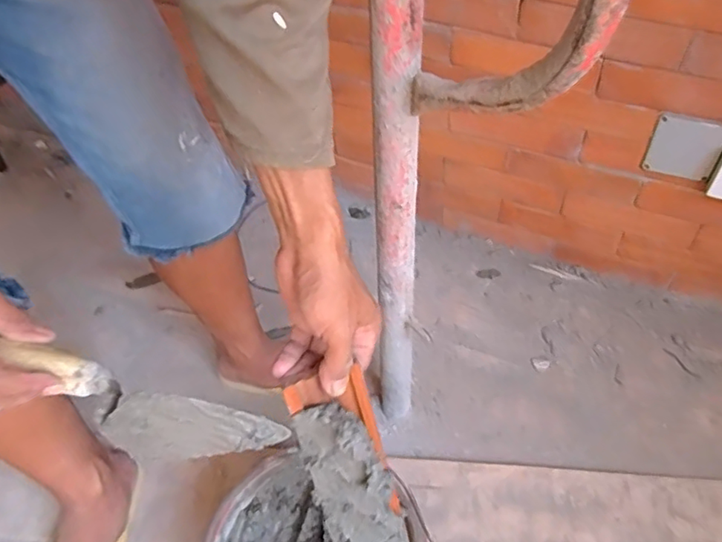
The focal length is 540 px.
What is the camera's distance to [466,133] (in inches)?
36.45

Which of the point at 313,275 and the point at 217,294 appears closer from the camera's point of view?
the point at 313,275

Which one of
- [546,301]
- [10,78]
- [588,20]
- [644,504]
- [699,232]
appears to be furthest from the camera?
[546,301]

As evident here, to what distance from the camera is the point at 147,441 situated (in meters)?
0.442

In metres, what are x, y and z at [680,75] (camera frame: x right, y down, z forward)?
(0.442, -0.272, 0.689)

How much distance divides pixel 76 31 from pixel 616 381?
33.76 inches

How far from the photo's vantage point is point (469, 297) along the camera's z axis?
1.006m

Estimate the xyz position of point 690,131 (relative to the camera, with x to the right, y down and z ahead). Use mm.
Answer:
(488, -206, 736)

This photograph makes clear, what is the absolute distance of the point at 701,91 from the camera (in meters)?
0.690

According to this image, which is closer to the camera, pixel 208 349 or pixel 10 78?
pixel 10 78

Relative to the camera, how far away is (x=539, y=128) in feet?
2.804

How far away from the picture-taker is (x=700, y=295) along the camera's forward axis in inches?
36.83

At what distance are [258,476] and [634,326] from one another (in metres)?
0.685

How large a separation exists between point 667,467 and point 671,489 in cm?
3.4

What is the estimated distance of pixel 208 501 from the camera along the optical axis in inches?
32.76

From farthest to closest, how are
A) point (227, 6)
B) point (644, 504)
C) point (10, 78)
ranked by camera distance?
point (644, 504) > point (10, 78) > point (227, 6)

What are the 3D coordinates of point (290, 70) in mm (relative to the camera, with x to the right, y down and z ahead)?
(-45, -133, 365)

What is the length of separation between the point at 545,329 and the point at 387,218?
0.516 m

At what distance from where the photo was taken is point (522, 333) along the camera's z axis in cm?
94.4

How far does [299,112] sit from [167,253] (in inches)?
15.18

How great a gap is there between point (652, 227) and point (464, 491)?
541 millimetres

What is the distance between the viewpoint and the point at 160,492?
83.5 centimetres
